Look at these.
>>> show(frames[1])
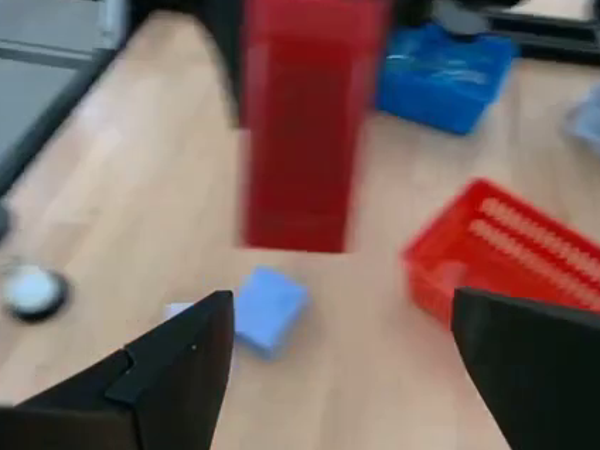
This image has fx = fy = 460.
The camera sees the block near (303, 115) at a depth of 10 centimetres.
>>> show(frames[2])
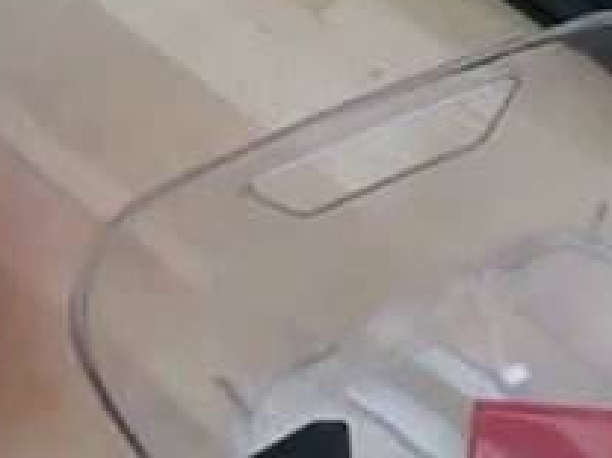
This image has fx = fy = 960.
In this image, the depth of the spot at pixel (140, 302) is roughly 34 centimetres.
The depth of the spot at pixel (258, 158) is 35 centimetres.
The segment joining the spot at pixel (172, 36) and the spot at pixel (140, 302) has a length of 10 centimetres.
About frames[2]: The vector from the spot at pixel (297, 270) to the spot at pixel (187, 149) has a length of 6 centimetres.
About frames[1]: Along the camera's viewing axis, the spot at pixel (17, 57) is 187 centimetres out.
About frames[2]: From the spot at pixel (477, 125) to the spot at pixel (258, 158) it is 8 centimetres.
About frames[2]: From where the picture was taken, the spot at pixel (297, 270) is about 33 centimetres away.
